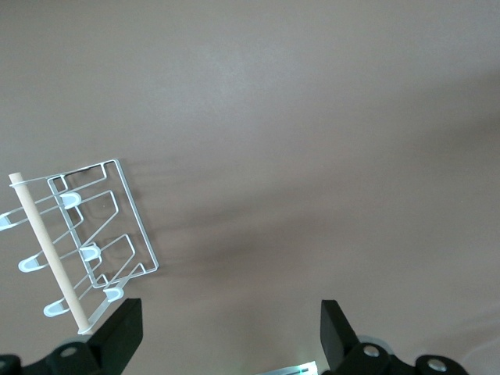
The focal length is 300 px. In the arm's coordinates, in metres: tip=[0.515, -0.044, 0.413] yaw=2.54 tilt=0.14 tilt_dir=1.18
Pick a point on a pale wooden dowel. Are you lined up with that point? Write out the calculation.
Pale wooden dowel: pixel (21, 189)
Where the gripper would land: (240, 175)
Offset right in the image ≈ -0.277 m
Offset up in the image ≈ 0.020 m (measured parallel to the ground, though from here the point appears below the landing spot)
Image right, in the arm's axes = (cos(yaw), sin(yaw)) = (cos(2.54), sin(2.54)) = (-0.824, 0.566)
Image up, in the arm's axes = (-sin(yaw), cos(yaw)) = (-0.566, -0.824)
Move = offset right · image right + offset up · image up = -0.277 · (-0.824, 0.566) + 0.020 · (-0.566, -0.824) = (0.217, -0.173) m
New position = tip + move = (0.515, -0.044) + (0.217, -0.173) = (0.732, -0.217) m
Length of the move = √(0.217² + (-0.173)²) = 0.278 m
Lined up (within 0.02 m)? 0.278 ≥ 0.02, so no
